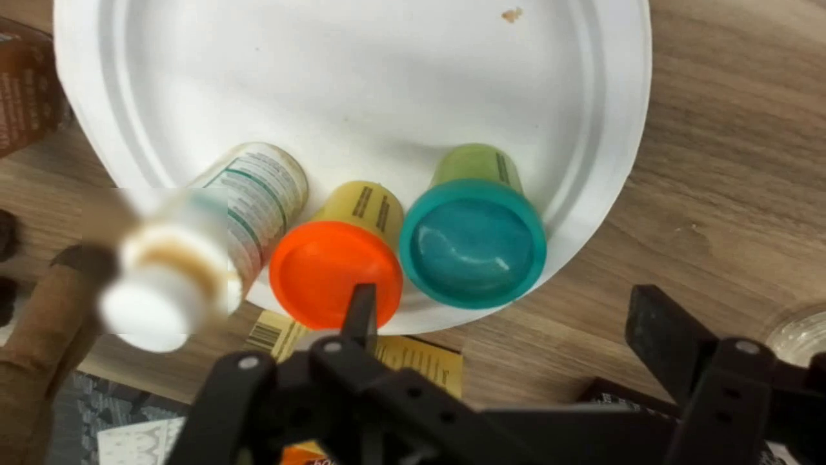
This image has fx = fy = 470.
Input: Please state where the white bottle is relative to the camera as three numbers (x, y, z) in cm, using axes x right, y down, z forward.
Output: (-6.7, 0.6, 14.6)
